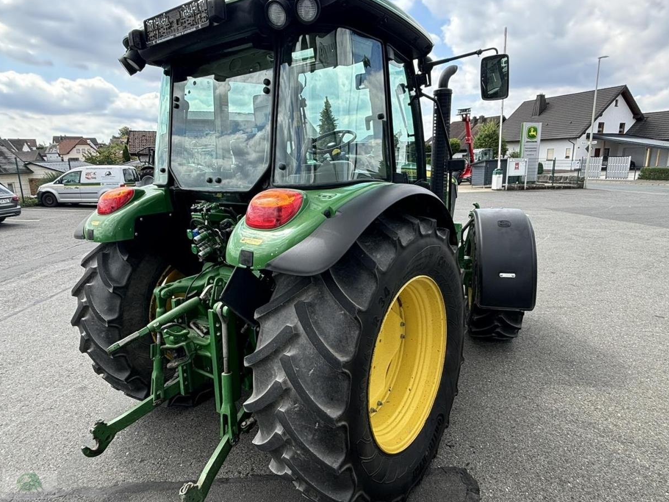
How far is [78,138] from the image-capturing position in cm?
7918

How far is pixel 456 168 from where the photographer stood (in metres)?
3.34

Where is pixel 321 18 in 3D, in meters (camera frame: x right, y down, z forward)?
(-0.06, -1.05, 1.87)

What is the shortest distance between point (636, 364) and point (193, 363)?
131 inches

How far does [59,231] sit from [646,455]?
12973 mm

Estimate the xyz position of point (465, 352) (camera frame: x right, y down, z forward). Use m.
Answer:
(1.09, 0.85, 3.43)

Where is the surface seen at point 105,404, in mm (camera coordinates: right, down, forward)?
(-1569, 1047, 2818)

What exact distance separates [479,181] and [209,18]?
2290 cm

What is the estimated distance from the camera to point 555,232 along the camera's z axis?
9241 millimetres

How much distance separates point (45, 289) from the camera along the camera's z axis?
5748mm

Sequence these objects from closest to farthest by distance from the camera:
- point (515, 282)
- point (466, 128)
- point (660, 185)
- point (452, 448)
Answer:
1. point (452, 448)
2. point (515, 282)
3. point (466, 128)
4. point (660, 185)

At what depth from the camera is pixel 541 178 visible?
77.5 ft

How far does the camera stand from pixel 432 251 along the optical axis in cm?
194

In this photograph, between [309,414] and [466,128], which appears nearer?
[309,414]

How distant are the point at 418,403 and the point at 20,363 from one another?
11.0 feet

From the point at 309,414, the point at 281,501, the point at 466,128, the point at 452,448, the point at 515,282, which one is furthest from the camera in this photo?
the point at 466,128

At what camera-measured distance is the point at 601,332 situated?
3.86 m

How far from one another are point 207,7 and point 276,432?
176cm

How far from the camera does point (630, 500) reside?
1.92 m

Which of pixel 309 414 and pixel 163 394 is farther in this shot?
pixel 163 394

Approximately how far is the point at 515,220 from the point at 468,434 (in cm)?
175

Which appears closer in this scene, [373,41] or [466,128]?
[373,41]

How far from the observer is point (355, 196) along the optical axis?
68.5 inches
